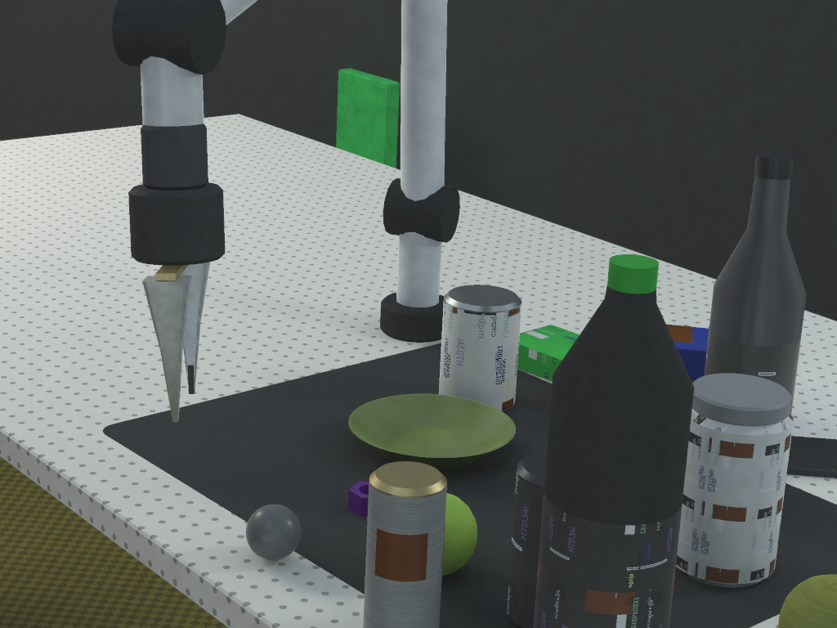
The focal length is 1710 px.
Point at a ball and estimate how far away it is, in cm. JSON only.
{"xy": [273, 531], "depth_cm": 129.8}
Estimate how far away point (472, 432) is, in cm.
156.6
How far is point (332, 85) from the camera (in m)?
4.321
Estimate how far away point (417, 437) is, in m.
1.555
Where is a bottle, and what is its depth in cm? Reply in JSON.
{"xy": [615, 464], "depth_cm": 103.7}
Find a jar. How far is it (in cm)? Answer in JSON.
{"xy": [734, 479], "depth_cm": 127.9}
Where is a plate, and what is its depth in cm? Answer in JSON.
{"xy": [431, 428], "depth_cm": 157.7}
